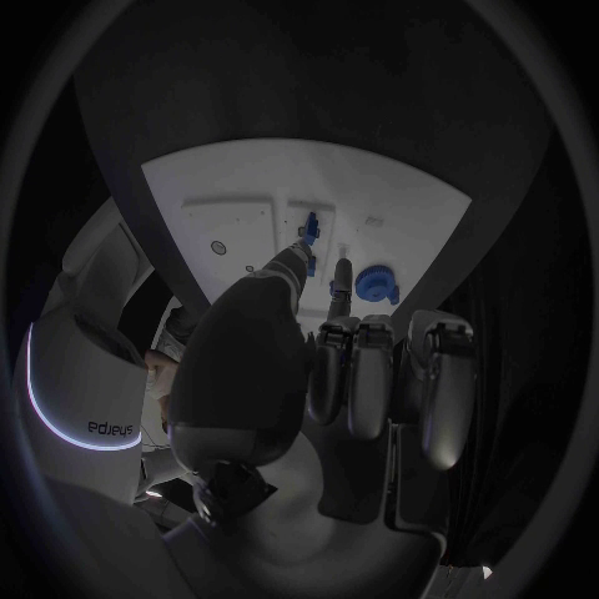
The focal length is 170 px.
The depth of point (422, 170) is 13 centimeters.
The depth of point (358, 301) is 28 centimeters.
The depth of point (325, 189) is 15 centimeters.
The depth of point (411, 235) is 18 centimeters.
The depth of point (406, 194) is 14 centimeters.
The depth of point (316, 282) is 25 centimeters.
